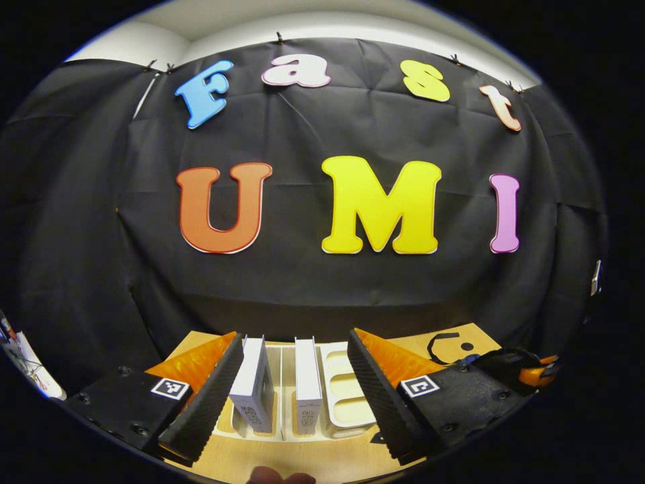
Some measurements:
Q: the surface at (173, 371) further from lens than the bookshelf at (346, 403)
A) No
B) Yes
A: A
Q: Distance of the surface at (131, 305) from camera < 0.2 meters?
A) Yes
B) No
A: B
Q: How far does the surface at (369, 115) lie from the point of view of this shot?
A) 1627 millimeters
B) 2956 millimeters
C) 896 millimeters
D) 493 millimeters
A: D
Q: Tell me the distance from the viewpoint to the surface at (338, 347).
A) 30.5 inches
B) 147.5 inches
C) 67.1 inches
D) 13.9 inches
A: D
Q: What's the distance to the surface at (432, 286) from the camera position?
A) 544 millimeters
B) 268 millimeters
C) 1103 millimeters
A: A
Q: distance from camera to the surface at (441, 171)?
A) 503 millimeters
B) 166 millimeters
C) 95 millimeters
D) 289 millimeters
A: A
